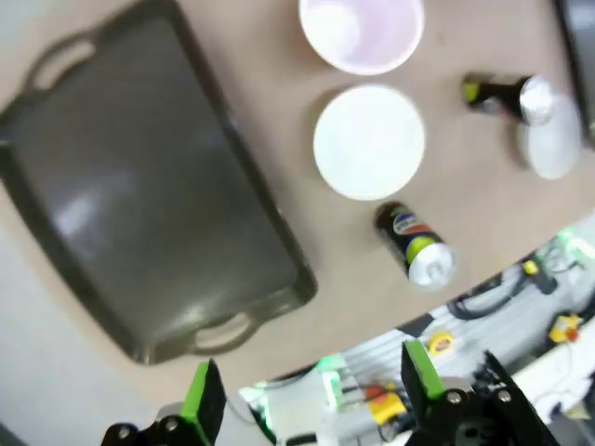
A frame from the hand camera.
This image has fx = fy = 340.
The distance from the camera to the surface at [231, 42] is 30.1 centimeters.
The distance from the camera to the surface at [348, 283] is 46.6 centimeters.
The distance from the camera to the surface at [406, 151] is 35.8 centimeters.
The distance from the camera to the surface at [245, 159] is 35.0 centimeters.
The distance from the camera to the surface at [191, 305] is 42.1 centimeters.
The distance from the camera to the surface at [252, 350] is 48.0 centimeters.
